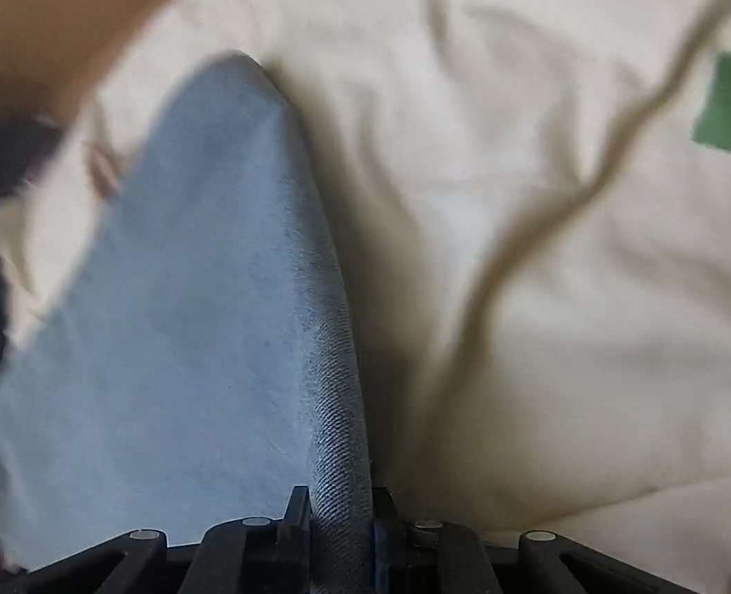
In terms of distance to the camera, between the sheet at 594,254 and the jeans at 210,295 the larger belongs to the jeans.
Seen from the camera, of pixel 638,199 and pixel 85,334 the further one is pixel 85,334.
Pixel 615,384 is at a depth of 138 millimeters.
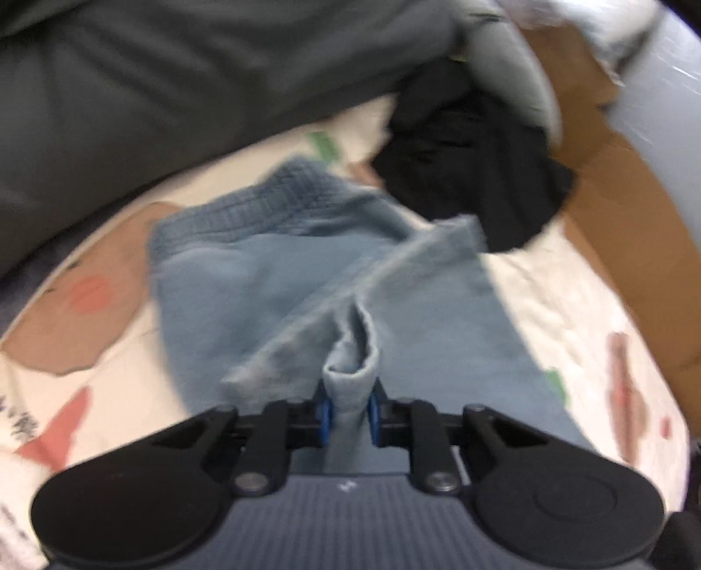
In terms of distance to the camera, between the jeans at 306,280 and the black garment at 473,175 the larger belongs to the black garment.
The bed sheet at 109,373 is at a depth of 178 millimeters.
